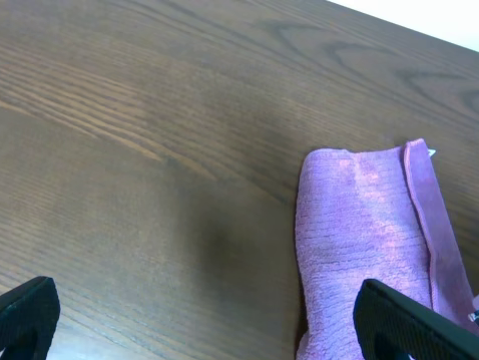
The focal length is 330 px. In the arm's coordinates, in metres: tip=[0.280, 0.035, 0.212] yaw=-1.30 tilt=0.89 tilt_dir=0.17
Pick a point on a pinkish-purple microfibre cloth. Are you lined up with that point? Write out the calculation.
Pinkish-purple microfibre cloth: pixel (374, 232)
Where the gripper would land if lowered straight down: (169, 317)
Error right in the picture ≈ 0.218 m
Error up in the picture ≈ 0.089 m
Picture right, in the arm's axes = (cos(yaw), sin(yaw)) = (cos(-1.30), sin(-1.30)) = (0.267, -0.964)
Picture up, in the arm's axes = (-sin(yaw), cos(yaw)) = (0.964, 0.267)
Move = error right × picture right + error up × picture up = 0.218 × (0.267, -0.964) + 0.089 × (0.964, 0.267) = (0.144, -0.186) m
Goal = tip + move = (0.280, 0.035) + (0.144, -0.186) = (0.424, -0.151) m
Distance to move = √(0.144² + (-0.186)²) = 0.235 m
Lined up (within 0.02 m)? 0.235 ≥ 0.02, so no
